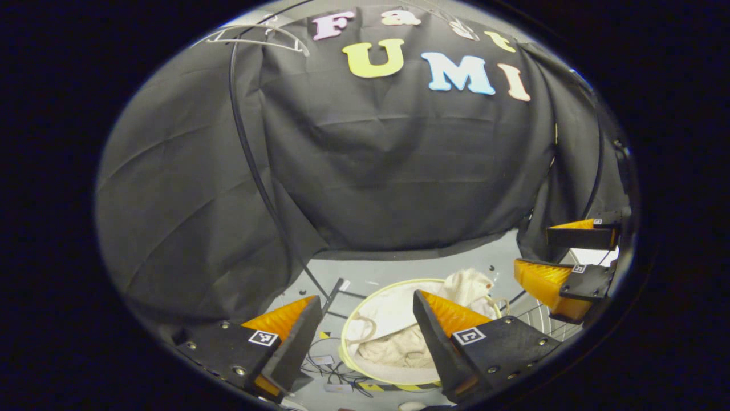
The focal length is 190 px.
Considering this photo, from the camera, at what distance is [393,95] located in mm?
627

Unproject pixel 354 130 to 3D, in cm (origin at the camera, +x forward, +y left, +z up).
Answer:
(73.1, 4.3, 38.6)

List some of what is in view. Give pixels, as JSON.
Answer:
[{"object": "hamper", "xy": [357, 311]}, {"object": "clothes", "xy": [399, 337]}]

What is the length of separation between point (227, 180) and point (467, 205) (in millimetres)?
1139

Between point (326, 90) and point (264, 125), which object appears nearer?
point (326, 90)

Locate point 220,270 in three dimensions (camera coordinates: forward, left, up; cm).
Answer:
(58.0, 64.0, -31.8)

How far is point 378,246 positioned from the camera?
3.369ft

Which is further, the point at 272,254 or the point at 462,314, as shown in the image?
the point at 272,254

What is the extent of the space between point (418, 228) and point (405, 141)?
1.621 feet

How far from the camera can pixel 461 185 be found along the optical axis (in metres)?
0.76

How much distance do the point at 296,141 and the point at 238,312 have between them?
3.392 feet

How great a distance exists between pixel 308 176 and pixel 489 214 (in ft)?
3.20

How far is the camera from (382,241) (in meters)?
1.00

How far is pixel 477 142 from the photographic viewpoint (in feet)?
2.13

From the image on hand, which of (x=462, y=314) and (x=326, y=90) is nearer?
(x=462, y=314)

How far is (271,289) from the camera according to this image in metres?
0.84

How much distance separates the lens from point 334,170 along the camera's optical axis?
845 millimetres

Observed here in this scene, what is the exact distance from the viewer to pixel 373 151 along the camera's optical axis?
0.77 meters
